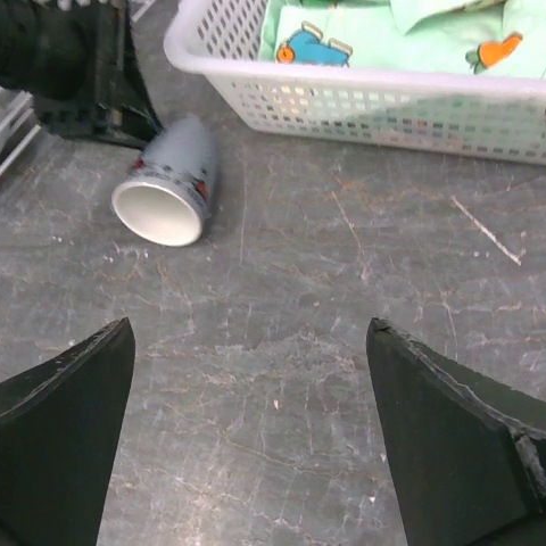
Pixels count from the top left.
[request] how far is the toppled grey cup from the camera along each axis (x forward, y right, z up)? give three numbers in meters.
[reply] (0.357, -0.059, 0.075)
